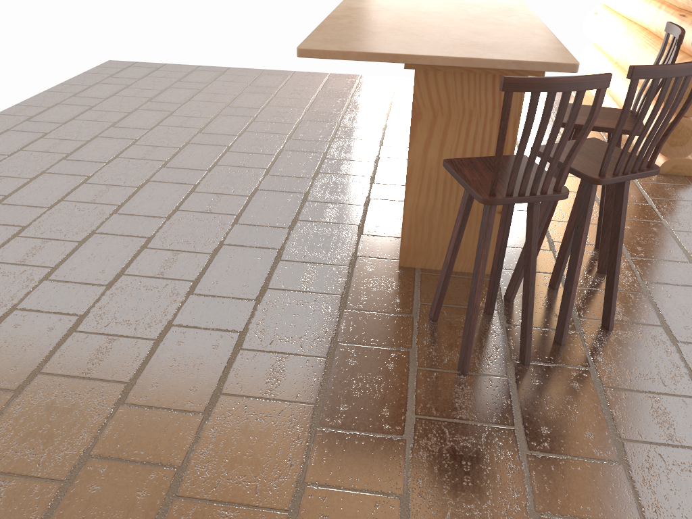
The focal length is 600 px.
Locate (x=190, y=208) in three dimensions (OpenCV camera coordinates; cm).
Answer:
(-105, -34, 405)

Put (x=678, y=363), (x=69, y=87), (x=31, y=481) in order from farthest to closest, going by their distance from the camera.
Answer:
(x=69, y=87) > (x=678, y=363) > (x=31, y=481)

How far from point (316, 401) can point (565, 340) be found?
49.3 inches

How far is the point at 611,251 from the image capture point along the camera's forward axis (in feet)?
9.30

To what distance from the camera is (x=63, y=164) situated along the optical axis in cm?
464

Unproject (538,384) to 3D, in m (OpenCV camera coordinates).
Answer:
(0.85, 0.55, 2.64)

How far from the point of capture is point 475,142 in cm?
304

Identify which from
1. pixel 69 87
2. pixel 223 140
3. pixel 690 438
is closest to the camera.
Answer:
pixel 690 438

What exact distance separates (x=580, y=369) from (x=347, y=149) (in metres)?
2.95

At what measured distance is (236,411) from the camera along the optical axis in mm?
2455

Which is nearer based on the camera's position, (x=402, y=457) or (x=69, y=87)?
(x=402, y=457)

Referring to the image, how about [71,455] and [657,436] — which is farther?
[657,436]

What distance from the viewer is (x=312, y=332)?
9.58ft

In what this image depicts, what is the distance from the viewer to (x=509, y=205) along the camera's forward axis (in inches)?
104

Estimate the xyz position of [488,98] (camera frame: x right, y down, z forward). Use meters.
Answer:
(0.69, -0.79, 2.92)

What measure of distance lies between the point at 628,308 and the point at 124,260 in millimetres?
2792

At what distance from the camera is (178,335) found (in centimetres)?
287

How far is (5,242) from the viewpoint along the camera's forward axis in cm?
358

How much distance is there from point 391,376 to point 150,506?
1110mm

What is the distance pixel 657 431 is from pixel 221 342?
75.5 inches

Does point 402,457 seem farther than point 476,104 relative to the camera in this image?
No

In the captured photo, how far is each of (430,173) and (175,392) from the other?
5.48 ft

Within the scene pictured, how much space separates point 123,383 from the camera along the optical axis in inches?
101
